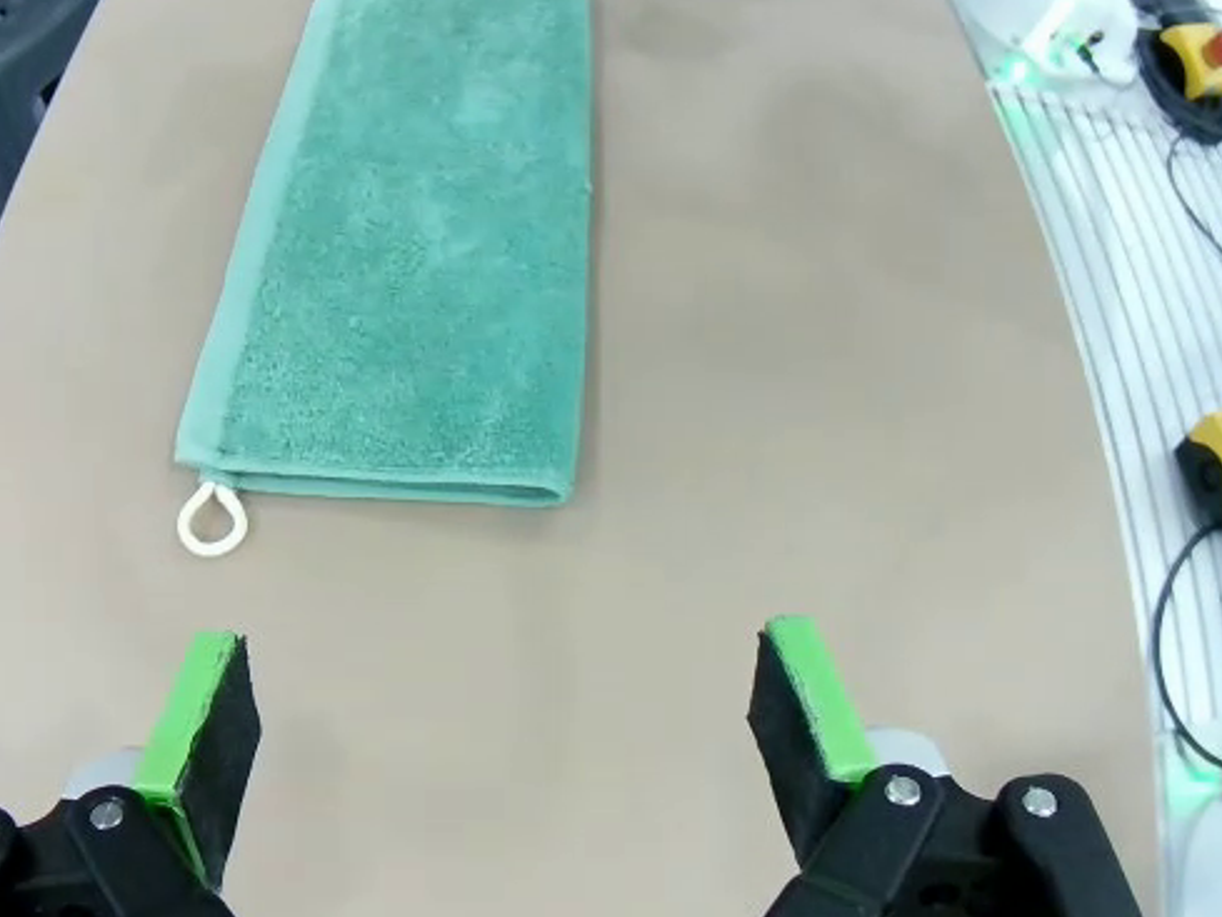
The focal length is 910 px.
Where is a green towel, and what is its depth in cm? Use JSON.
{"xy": [396, 338], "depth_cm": 40.6}
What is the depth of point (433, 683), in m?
0.344
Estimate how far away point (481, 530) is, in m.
0.374
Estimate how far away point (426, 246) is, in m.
0.436
